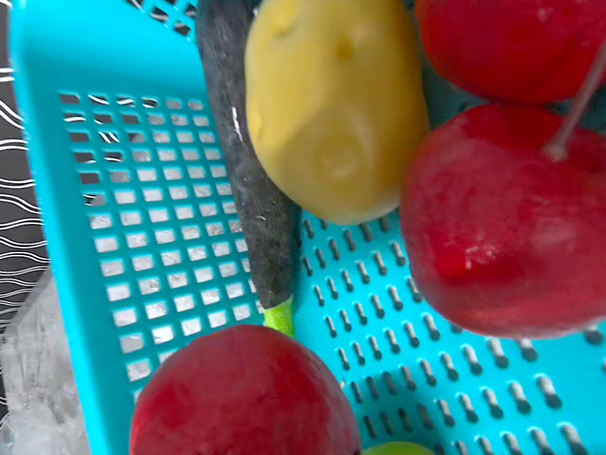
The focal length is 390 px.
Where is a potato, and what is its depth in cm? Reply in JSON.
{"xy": [336, 97], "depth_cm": 12.6}
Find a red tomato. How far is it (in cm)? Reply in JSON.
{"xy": [243, 440], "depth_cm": 7.7}
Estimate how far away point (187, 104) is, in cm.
22.2
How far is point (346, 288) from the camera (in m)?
0.183
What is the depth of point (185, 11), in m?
0.204
